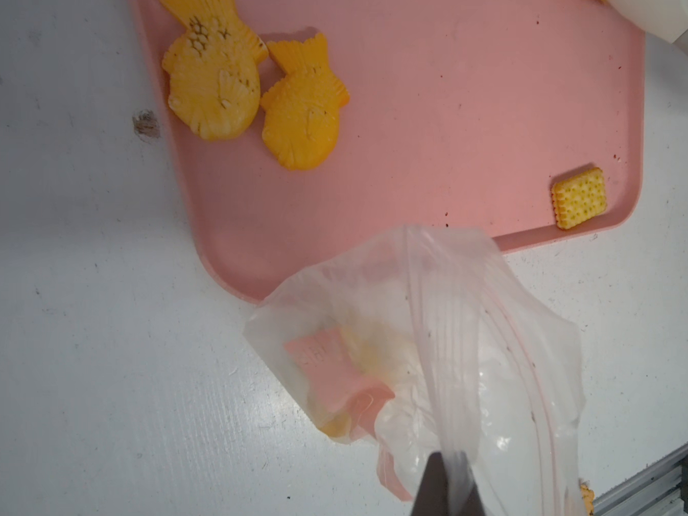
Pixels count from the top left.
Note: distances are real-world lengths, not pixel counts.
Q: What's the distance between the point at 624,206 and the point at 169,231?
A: Roughly 31.6 cm in a straight line.
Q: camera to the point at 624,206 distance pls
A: That's 24.0 cm.
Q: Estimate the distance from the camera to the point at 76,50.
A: Estimated at 17.7 cm.
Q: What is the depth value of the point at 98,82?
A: Close to 18.0 cm.
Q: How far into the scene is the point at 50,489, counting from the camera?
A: That's 19.7 cm.
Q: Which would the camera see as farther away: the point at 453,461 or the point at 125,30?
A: Looks like the point at 125,30.
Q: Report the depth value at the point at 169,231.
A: About 19.1 cm from the camera.
